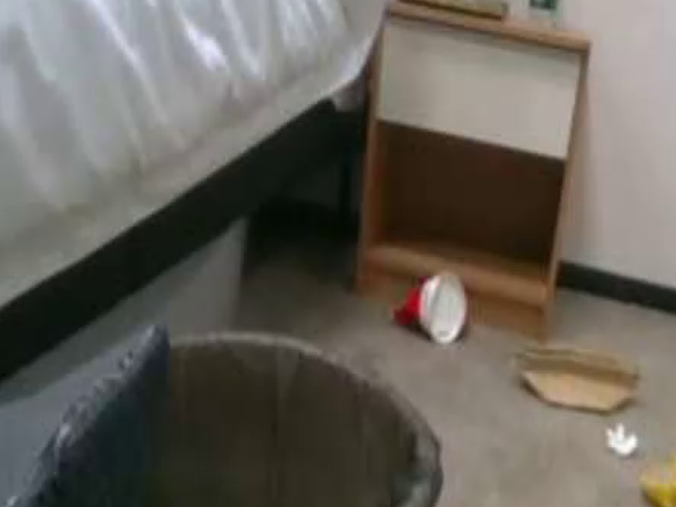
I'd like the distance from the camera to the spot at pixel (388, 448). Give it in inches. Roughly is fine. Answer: Depth: 21 inches.
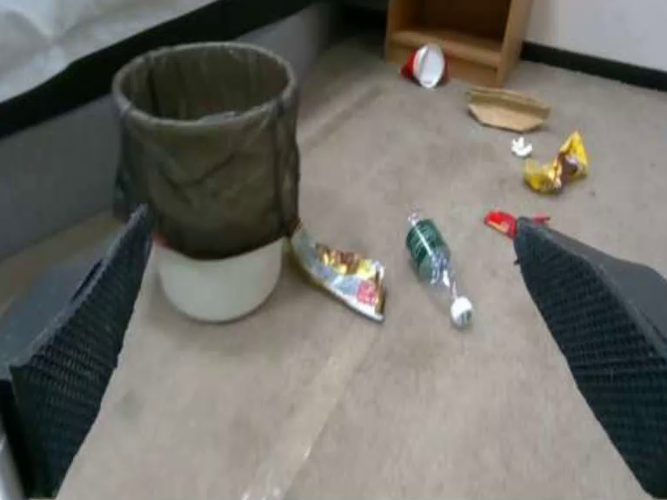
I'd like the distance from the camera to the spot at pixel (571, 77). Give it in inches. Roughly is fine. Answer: Depth: 56 inches.
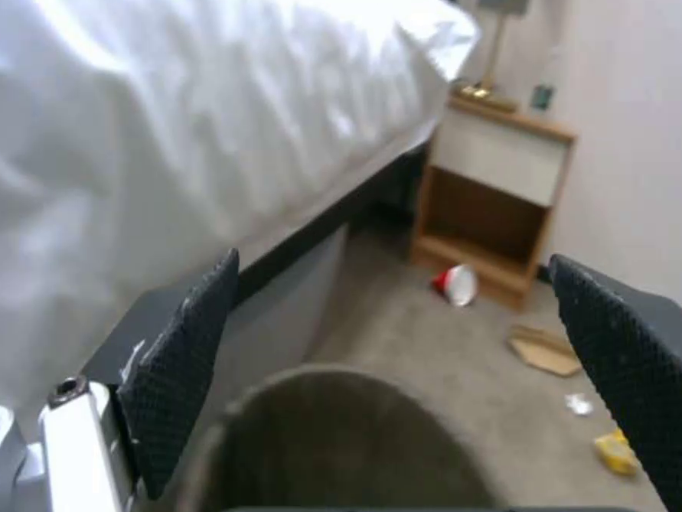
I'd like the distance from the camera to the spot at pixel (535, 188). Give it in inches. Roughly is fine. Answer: Depth: 40 inches.
